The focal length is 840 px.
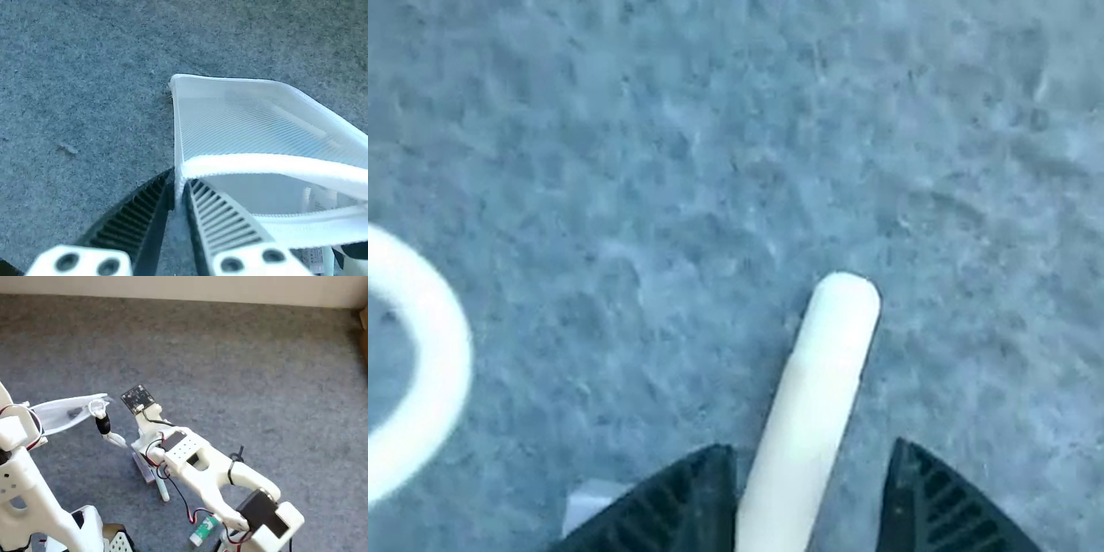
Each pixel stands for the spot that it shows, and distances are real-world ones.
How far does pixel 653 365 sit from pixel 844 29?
67mm

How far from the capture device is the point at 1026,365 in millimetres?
135

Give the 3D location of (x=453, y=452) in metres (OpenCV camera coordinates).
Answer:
(-0.047, 0.029, 0.144)

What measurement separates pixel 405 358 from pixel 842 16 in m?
0.095

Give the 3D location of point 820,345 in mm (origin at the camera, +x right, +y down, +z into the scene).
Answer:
(13, 11, 132)

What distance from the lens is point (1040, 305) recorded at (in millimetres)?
136

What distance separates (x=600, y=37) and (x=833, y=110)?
43mm

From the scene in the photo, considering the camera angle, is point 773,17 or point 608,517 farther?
point 773,17

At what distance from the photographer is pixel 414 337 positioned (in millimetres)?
148

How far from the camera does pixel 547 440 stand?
0.143 m

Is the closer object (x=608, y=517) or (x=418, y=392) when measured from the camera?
(x=608, y=517)

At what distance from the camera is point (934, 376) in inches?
5.39

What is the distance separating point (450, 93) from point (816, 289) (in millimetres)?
73

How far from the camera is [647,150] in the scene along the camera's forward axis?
148 millimetres

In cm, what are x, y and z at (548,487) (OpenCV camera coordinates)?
(-3.1, 3.5, 14.2)

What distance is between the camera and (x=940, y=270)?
13.9 centimetres

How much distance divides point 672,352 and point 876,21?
6.7 cm

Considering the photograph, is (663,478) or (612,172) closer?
(663,478)

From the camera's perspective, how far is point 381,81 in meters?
0.156

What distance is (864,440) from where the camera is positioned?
0.137m

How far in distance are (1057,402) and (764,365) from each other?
0.159 ft
